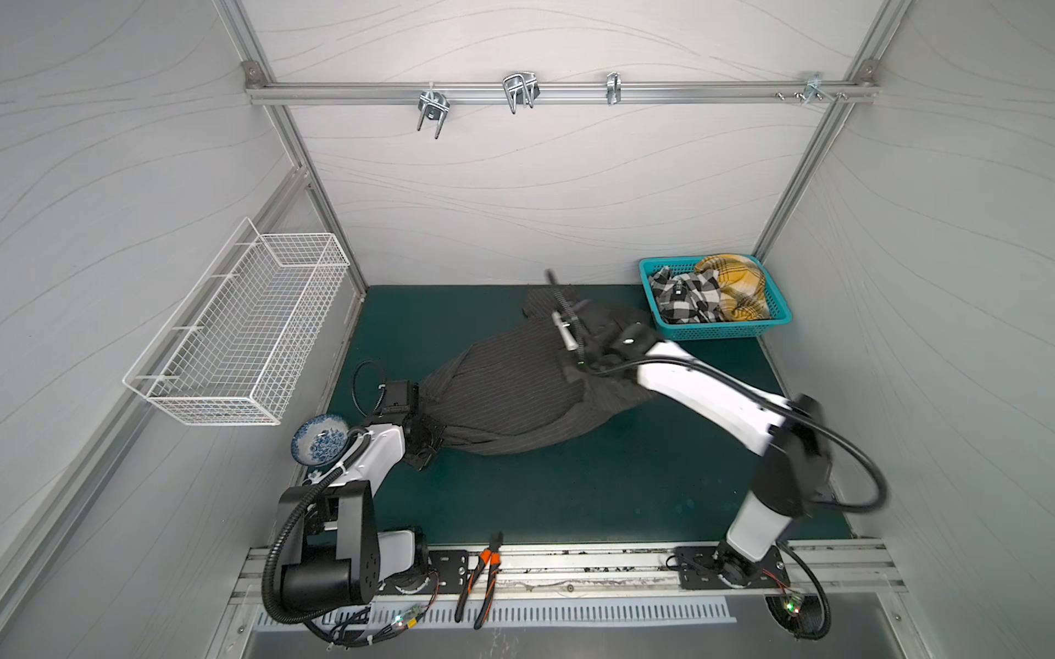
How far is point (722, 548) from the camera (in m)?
0.67
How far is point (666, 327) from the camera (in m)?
1.04
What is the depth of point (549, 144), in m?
0.93
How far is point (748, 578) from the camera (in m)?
0.66
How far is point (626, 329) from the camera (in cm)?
62.4
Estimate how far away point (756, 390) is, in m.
0.50
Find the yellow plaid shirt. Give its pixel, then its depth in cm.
(745, 297), 108.8 cm
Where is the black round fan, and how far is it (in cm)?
(801, 616), 73.6 cm
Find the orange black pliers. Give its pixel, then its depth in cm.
(491, 558), 75.9 cm
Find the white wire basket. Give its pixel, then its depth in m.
(246, 332), 0.718 m
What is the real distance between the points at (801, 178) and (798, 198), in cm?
5.5
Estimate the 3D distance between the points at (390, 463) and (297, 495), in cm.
16.3
